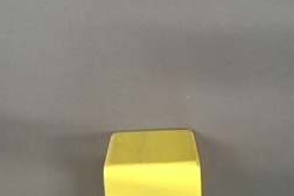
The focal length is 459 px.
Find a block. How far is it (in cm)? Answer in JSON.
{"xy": [154, 190], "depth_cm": 23.4}
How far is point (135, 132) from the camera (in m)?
0.28
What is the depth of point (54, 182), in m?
0.29
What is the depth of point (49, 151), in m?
0.28
